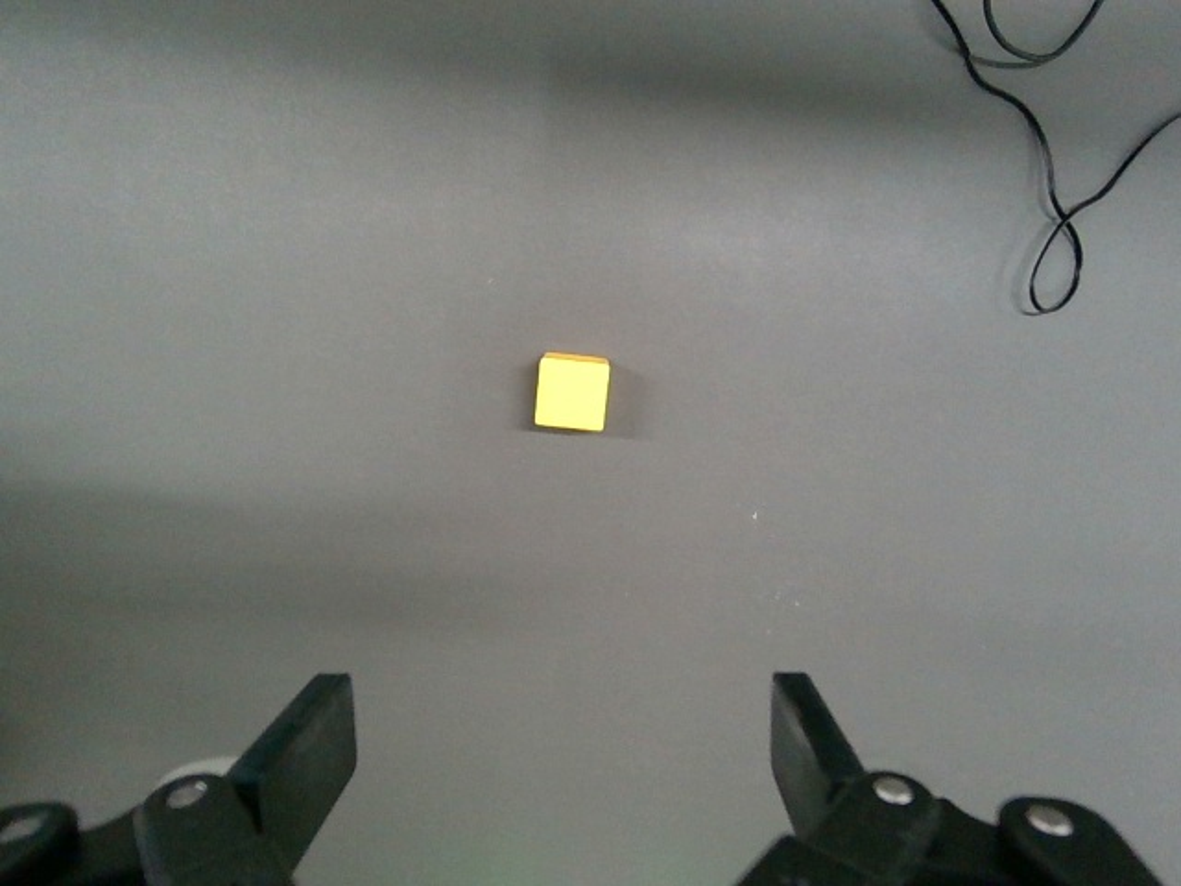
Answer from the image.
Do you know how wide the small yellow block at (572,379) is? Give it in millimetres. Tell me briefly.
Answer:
The true width of the small yellow block at (572,379) is 50 millimetres.
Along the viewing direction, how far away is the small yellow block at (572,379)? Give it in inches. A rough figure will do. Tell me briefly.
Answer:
The distance from the camera to the small yellow block at (572,379) is 20 inches.
